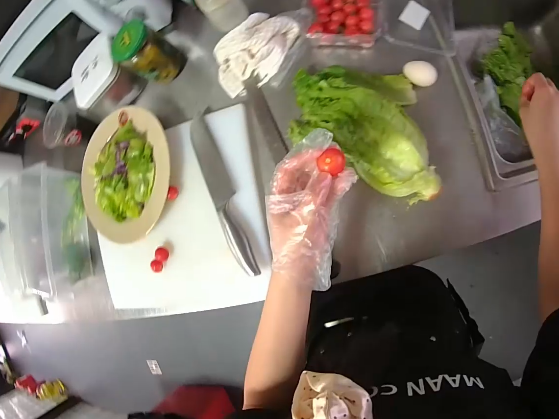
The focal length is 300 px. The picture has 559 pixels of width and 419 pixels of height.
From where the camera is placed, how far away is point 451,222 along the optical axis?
0.423 m

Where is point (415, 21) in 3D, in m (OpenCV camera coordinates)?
(0.215, -0.321, 0.399)

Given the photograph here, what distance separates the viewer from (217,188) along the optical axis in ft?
1.579

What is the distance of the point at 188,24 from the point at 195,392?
5.523 ft

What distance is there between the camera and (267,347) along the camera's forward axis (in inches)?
12.92

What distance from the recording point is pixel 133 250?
21.01 inches

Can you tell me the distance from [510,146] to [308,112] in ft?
1.536

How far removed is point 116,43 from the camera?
0.430 meters

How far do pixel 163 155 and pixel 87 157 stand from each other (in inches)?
8.30

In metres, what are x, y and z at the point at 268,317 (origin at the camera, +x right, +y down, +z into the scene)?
(-0.016, 0.123, 0.330)

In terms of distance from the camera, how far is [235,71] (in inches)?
19.38

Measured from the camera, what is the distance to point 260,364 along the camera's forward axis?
332mm

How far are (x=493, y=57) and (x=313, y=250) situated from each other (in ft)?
2.039

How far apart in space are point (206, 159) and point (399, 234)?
334 millimetres

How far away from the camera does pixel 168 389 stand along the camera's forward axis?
1542 mm

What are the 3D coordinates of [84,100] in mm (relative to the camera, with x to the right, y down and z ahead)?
(-393, -198, 470)

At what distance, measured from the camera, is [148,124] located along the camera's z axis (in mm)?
506
